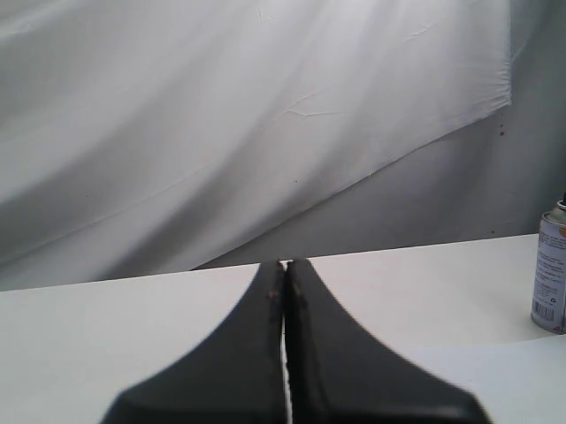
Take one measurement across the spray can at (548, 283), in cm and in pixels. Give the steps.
Real size ≈ 13.7 cm
Endpoints: (548, 212), (548, 329)
Size in the image = 329 - 212 = 117 px
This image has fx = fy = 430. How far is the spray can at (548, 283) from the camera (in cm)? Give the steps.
Depth = focal length · real size / size in the image = 430 · 13.7 / 117 = 50.4 cm
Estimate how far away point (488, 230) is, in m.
1.108
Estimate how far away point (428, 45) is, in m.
0.951
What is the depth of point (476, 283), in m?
0.628
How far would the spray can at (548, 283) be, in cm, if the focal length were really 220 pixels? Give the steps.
Depth = focal length · real size / size in the image = 220 · 13.7 / 117 = 25.8 cm
